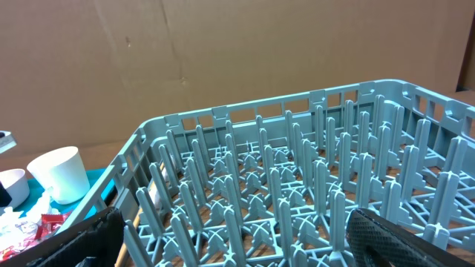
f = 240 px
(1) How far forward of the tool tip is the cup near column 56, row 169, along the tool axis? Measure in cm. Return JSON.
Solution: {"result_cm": 25.2}
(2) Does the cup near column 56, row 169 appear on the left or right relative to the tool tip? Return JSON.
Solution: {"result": "left"}
